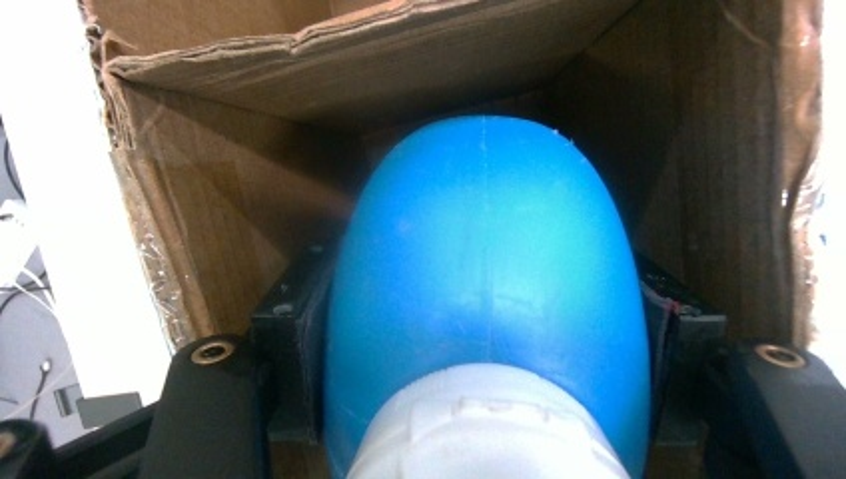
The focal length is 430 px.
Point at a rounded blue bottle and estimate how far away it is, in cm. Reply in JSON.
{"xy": [485, 276], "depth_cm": 6.8}
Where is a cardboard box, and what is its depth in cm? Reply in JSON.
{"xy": [671, 66], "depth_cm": 9.1}
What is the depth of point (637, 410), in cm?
7.1
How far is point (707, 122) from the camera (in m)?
0.083
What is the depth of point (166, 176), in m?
0.076
